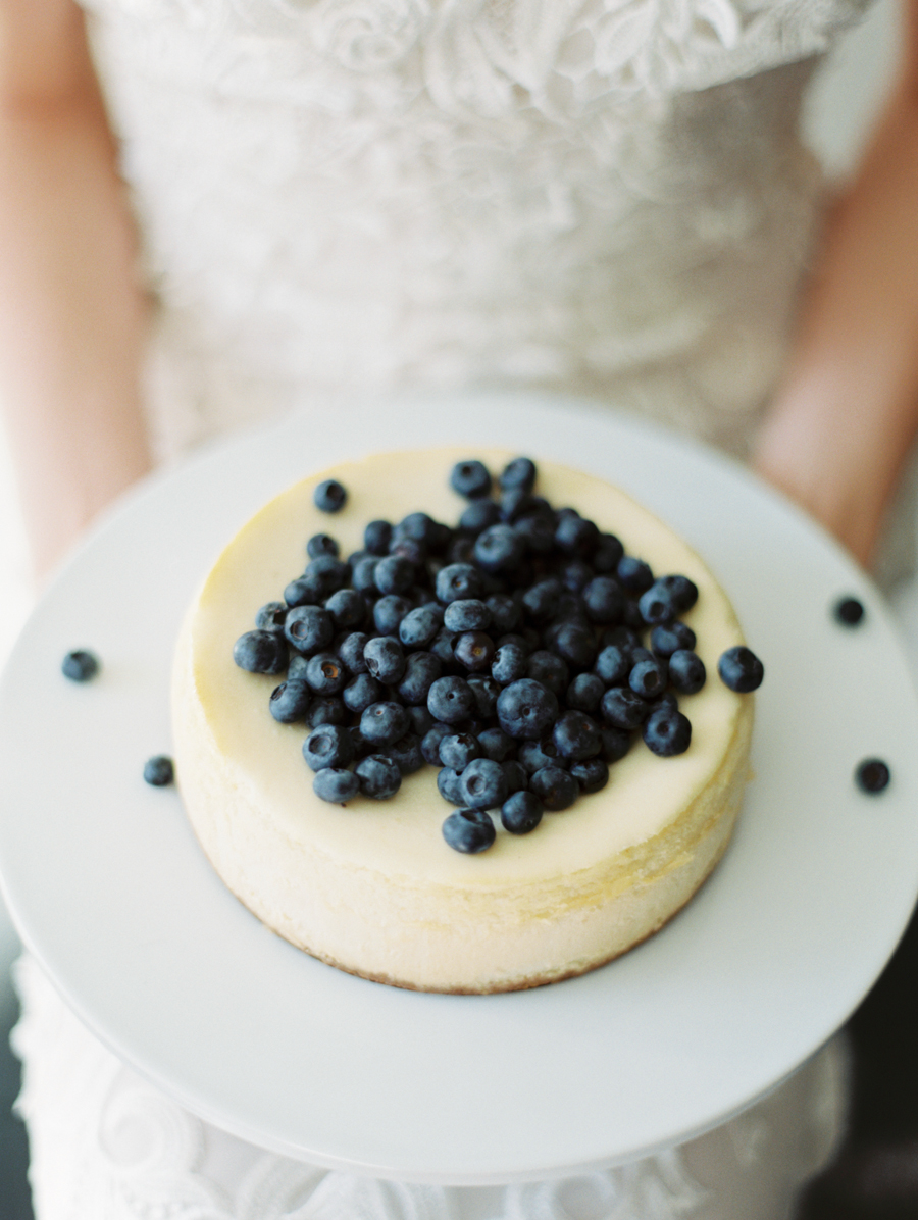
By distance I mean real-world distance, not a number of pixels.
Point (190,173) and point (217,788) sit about 12 inches from each other.
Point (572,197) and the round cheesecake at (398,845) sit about 12 inches from each other.
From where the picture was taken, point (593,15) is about 21 inches away.
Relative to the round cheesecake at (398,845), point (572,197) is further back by 7 inches.
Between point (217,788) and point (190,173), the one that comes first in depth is point (217,788).
